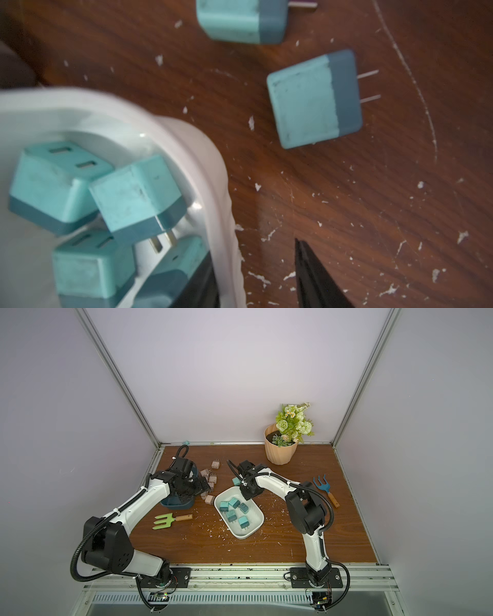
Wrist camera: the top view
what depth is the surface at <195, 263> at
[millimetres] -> 116
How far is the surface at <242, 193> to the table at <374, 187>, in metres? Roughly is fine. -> 0.10
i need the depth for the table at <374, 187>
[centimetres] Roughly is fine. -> 13
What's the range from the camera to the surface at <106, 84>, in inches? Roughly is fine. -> 5
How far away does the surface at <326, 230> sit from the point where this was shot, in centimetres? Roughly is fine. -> 14
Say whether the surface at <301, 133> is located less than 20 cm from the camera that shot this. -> Yep.
